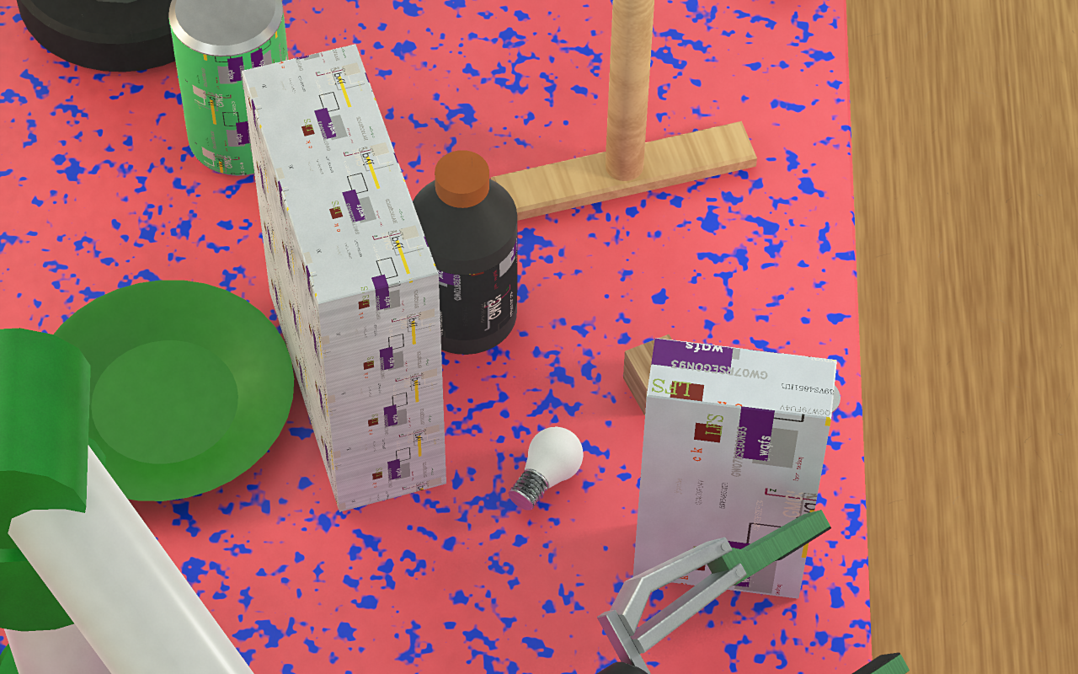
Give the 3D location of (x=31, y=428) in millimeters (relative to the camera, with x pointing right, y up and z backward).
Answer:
(-224, -40, -1220)

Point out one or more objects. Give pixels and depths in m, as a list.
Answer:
- plate (180, 385): 1.594 m
- bottle (471, 252): 1.532 m

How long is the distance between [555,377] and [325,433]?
0.16 metres

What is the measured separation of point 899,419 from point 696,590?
1.21 meters

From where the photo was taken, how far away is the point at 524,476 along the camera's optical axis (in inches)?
60.69

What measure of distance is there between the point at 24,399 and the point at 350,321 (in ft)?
0.73

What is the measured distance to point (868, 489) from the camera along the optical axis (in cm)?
252.9

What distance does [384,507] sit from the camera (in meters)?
1.55

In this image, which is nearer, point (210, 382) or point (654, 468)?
point (654, 468)

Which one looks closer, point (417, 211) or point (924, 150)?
point (417, 211)

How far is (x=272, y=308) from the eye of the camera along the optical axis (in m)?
1.63

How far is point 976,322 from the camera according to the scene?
103.67 inches

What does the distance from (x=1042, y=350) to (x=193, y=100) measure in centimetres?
120.6

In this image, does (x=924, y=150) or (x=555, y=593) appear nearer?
(x=555, y=593)

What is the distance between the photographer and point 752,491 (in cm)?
143.6

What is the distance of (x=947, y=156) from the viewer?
274.4 cm

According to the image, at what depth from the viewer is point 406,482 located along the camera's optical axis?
1548 millimetres

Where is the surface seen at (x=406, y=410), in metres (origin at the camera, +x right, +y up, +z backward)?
(-0.071, -0.040, -1.487)
